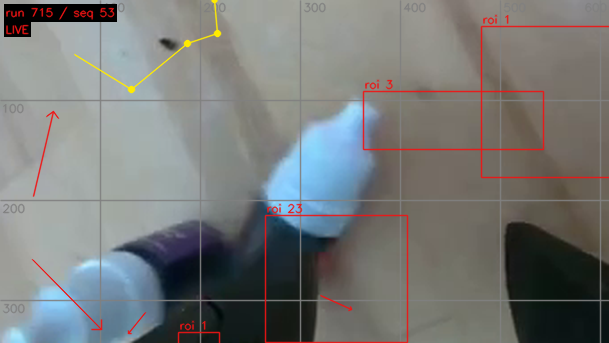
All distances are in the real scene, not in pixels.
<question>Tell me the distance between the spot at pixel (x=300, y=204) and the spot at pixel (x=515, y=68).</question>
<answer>2 inches.</answer>
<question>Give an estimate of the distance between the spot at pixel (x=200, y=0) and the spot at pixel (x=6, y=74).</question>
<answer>3 inches.</answer>
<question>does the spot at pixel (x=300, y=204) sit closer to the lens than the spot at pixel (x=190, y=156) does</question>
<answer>Yes.</answer>
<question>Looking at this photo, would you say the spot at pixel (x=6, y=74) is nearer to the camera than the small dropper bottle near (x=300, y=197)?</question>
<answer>No.</answer>
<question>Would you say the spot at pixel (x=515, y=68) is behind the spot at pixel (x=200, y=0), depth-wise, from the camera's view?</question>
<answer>No.</answer>
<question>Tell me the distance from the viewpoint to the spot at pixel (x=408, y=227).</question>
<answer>4 inches.</answer>
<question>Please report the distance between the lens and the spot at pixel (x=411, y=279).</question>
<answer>5 inches.</answer>
